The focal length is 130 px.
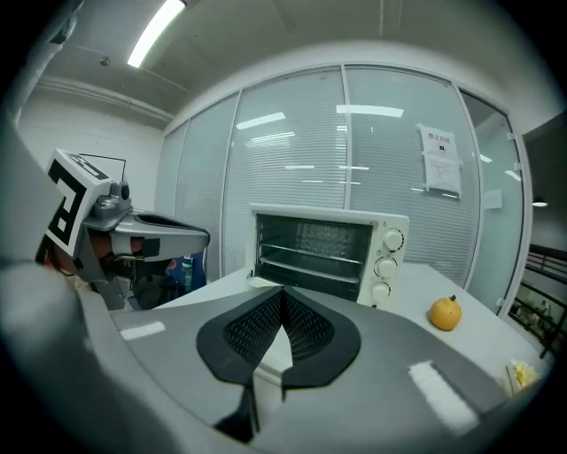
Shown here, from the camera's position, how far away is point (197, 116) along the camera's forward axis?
1.407 meters

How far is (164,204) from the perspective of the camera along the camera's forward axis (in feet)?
5.736

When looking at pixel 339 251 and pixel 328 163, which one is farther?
pixel 328 163

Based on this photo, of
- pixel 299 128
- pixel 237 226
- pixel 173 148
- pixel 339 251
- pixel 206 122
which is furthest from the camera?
pixel 173 148

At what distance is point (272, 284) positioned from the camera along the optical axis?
0.379 metres

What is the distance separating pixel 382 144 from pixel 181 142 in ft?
8.169

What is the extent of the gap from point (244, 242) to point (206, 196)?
676 mm

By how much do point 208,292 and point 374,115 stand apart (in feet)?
4.306

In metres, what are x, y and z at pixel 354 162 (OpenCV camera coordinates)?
(0.450, -0.384, 0.763)

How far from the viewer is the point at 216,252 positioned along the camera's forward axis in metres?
1.246

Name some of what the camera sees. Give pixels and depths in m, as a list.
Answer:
- oven (323, 249): 0.538 m

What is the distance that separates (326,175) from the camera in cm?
83.6

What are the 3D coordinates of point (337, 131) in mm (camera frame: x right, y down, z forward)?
(360, -627, 786)

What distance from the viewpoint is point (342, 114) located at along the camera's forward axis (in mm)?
758

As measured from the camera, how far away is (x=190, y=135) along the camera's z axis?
4.717ft

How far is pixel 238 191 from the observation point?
1.112 metres

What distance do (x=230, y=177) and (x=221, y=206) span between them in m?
0.282

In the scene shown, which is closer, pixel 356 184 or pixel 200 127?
pixel 356 184
